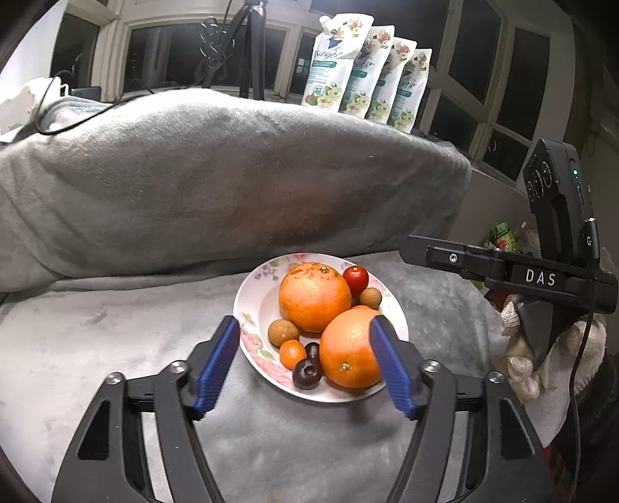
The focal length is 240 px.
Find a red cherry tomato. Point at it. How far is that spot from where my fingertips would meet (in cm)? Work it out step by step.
Where the fingertips would meet: at (304, 319), depth ≈ 13.1 cm
Red cherry tomato: at (356, 279), depth ≈ 25.6 cm
Forward = object depth − fingertip depth = 25.6 − 13.1 = 12.5 cm
Right of the fingertips ≈ 5.6 cm
Down from the fingertips ≈ -1.1 cm
Distance = √(forward² + right² + down²) = √(12.5² + 5.6² + (-1.1)²) = 13.7 cm
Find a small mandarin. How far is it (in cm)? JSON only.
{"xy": [292, 352], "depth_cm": 18.7}
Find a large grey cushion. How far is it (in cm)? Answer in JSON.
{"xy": [231, 174], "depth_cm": 19.8}
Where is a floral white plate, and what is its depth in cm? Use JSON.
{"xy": [252, 293], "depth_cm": 23.6}
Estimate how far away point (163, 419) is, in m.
0.05
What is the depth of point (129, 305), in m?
0.21
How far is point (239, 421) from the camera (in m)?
0.15
